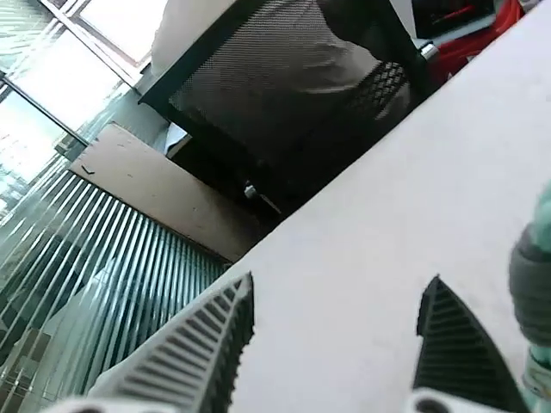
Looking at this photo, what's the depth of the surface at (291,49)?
68.2 cm from the camera.

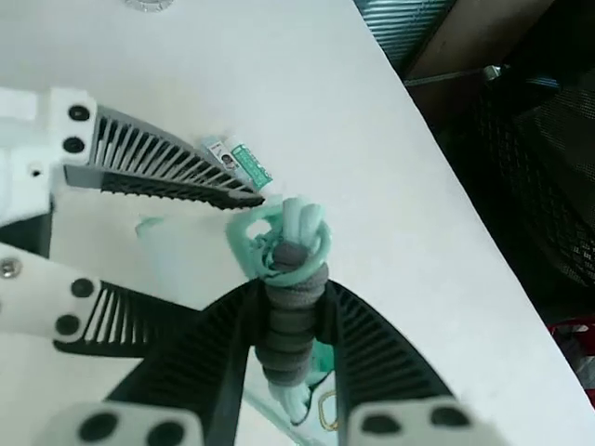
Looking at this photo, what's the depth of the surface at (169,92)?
41.7 cm from the camera.

